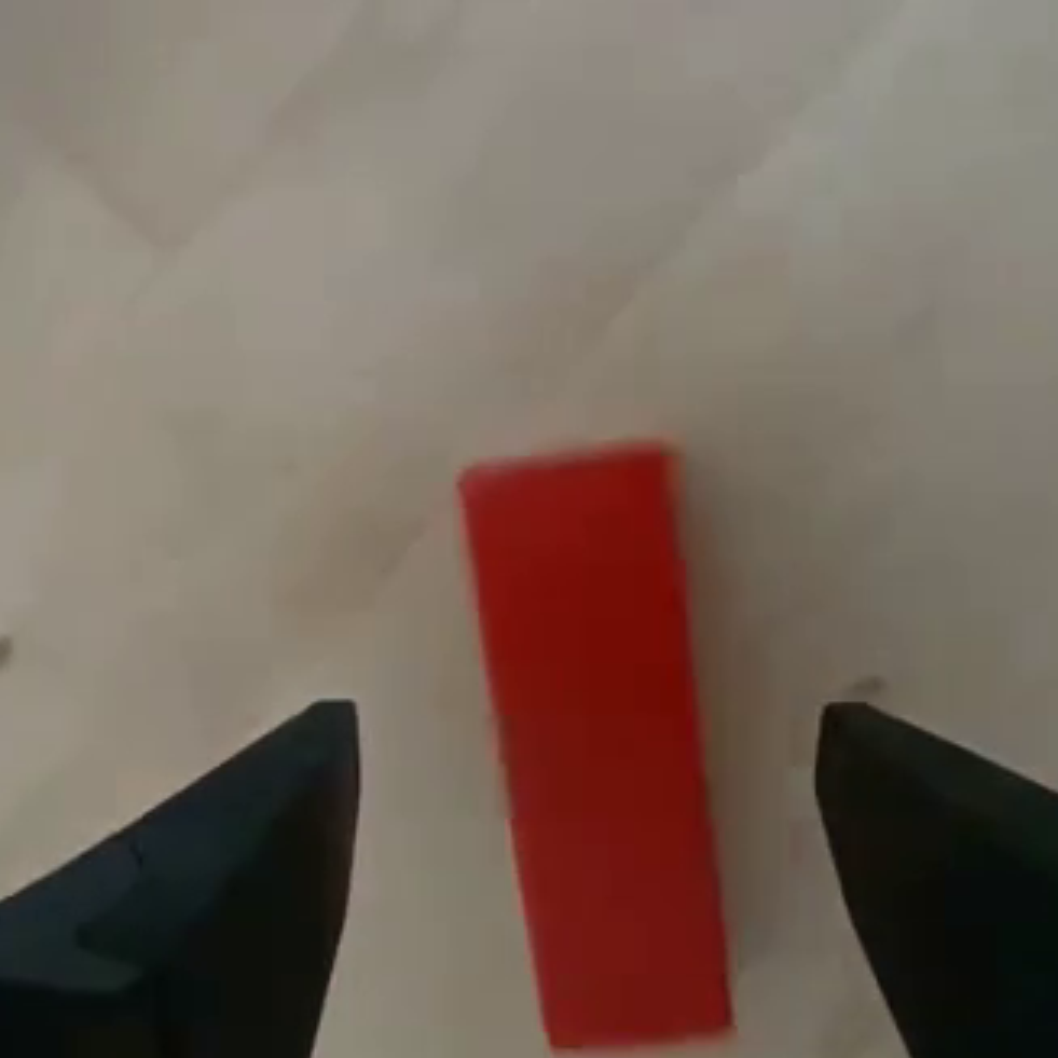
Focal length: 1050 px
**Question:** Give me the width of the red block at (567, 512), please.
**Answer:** 2.3 centimetres

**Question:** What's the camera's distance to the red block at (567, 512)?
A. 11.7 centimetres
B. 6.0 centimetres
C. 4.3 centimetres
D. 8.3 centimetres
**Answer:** A

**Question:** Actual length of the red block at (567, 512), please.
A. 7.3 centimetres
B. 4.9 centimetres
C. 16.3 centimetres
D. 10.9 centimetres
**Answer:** A

